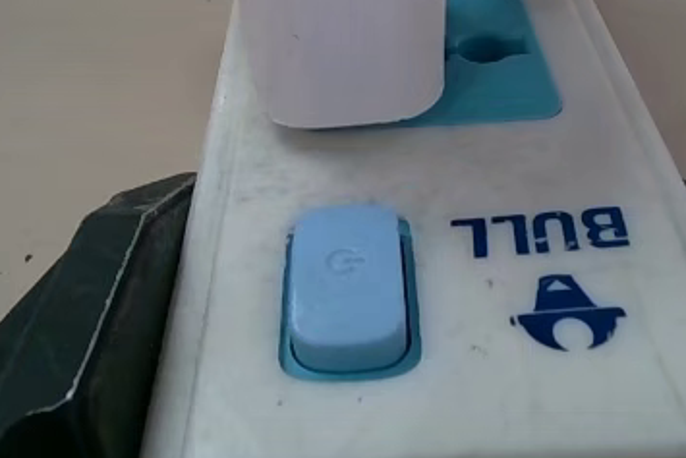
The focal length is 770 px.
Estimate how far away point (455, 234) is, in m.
0.079
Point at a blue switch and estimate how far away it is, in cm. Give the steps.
Position in the image: (344, 271)
Opposite edges: (286, 288), (404, 288)
Apparent size = 404 - 286 = 118 px
Physical size ≈ 1.1 cm
Depth = focal length * physical size / apparent size = 770 * 1.1 / 118 = 7.2 cm
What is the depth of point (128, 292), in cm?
6.7
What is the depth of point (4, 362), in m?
0.061
